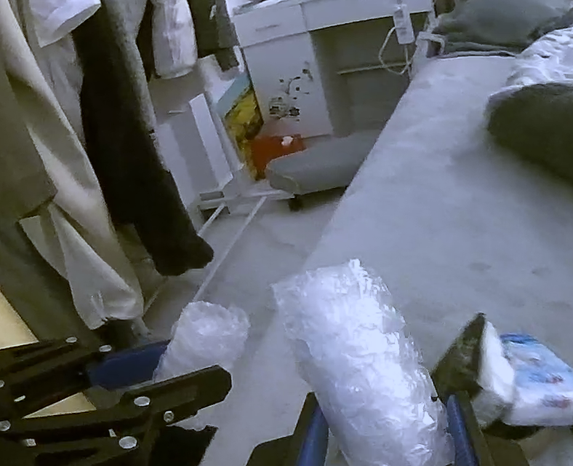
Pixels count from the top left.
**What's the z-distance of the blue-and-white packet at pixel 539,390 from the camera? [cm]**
18.3

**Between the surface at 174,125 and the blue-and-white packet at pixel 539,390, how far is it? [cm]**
141.4

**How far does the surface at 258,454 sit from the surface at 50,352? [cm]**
16.6

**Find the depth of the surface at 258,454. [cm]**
9.0

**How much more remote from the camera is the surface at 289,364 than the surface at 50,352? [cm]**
11.5

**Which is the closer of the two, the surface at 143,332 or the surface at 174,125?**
surface at 143,332

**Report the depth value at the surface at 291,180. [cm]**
144.4

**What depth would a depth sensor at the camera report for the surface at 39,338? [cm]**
78.6

